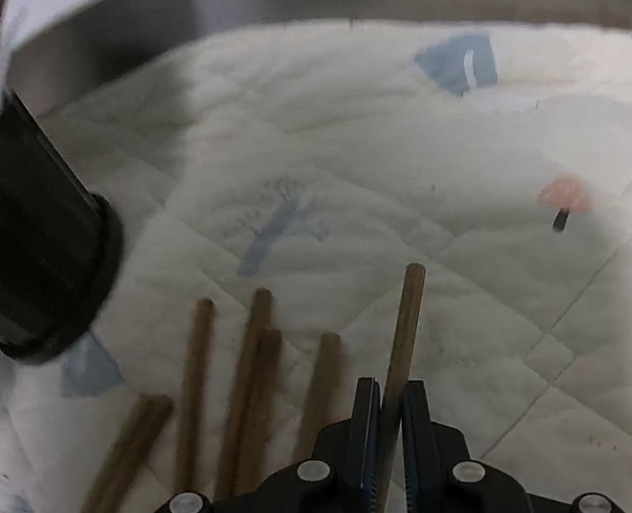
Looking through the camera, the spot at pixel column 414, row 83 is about 21.1 centimeters away.
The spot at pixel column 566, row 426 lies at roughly 11.4 centimeters from the camera.
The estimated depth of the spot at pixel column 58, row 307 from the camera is 18.0 centimeters.
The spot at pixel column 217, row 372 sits 16.0 centimeters from the camera.
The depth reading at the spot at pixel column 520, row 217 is 16.4 centimeters.
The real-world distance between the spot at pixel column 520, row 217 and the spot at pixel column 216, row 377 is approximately 14.7 centimeters.
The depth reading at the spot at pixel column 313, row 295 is 16.9 centimeters.
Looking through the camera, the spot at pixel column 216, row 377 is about 15.9 centimeters away.
